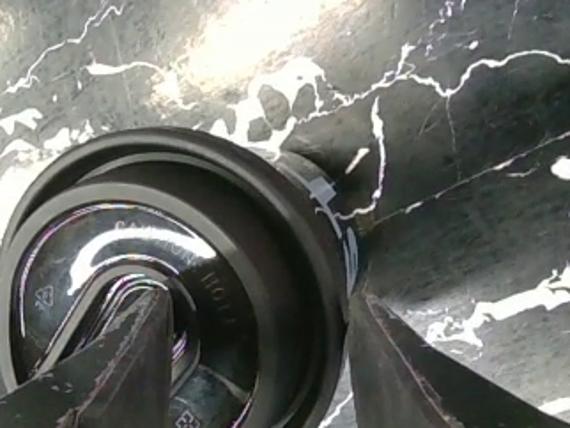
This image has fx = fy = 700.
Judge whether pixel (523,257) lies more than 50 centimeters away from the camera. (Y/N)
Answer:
N
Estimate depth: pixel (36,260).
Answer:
16.0 centimeters
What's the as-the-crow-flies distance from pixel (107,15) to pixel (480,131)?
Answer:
14.9 centimeters
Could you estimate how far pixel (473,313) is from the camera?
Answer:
22.9 centimeters
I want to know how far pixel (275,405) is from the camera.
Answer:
14.0 centimeters
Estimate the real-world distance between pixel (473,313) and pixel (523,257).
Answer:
2.5 centimeters
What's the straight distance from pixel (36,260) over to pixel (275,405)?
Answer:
6.6 centimeters
